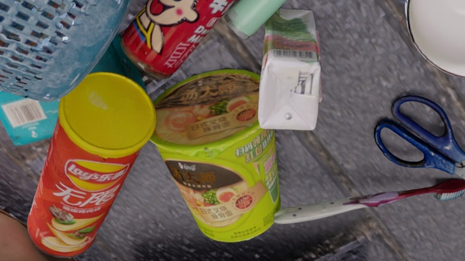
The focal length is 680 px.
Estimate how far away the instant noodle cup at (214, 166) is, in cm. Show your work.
Opposite edges: (224, 68), (223, 242)
Physical size parallel to the image plane ≈ 15.1 cm
Size in the image = √((224 - 223)² + (242 - 68)²) = 174 px
Distance from the camera = focal length × physical size / size in the image = 680 × 15.1 / 174 = 59.0 cm
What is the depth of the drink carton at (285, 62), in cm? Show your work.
Opposite edges: (293, 9), (288, 129)
Physical size parallel to the image plane ≈ 9.2 cm
Size in the image = √((293 - 288)² + (129 - 9)²) = 120 px
Distance from the camera = focal length × physical size / size in the image = 680 × 9.2 / 120 = 52.1 cm
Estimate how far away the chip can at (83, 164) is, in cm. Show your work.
Opposite edges: (127, 78), (36, 246)
Physical size parallel to the image plane ≈ 16.4 cm
Size in the image = √((127 - 36)² + (246 - 78)²) = 191 px
Distance from the camera = focal length × physical size / size in the image = 680 × 16.4 / 191 = 58.4 cm
